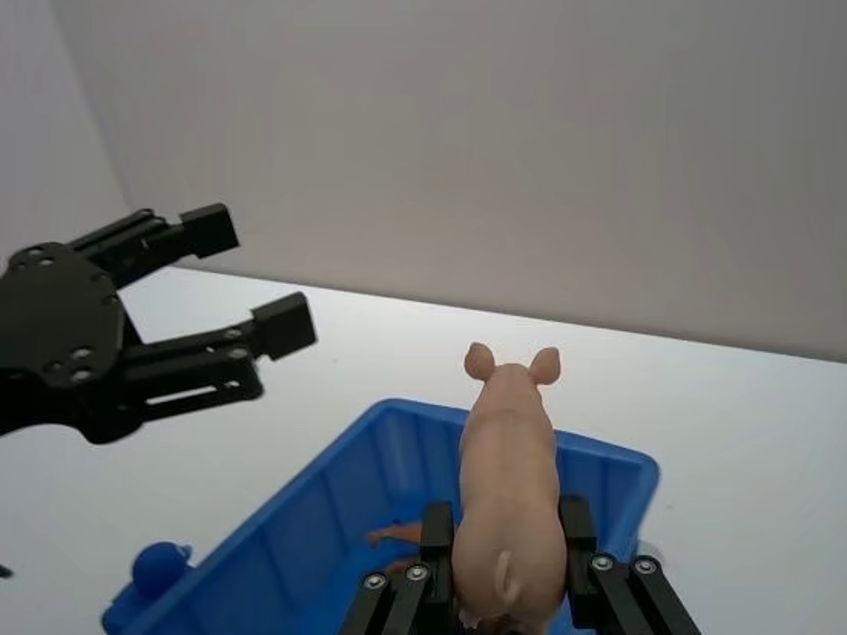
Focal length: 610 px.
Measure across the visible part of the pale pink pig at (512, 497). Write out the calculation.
Actual size ~ 7.5 cm
Edges: (504, 629), (521, 364)
Apparent size = sqrt((521 - 504)**2 + (629 - 364)**2) = 266 px
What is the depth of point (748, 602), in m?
0.32
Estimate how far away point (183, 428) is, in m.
0.51
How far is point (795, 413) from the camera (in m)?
0.45
